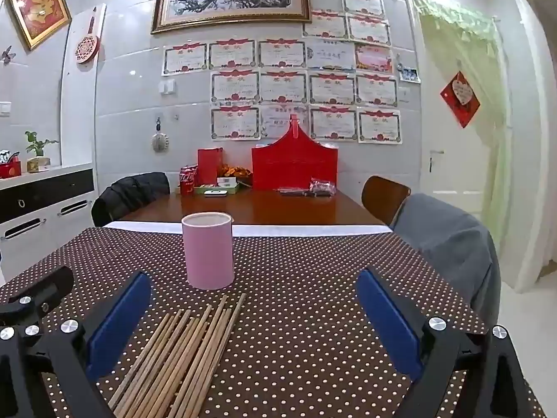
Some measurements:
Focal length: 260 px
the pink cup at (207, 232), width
approximately 7.6 cm

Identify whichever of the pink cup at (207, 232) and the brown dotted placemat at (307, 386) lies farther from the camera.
the pink cup

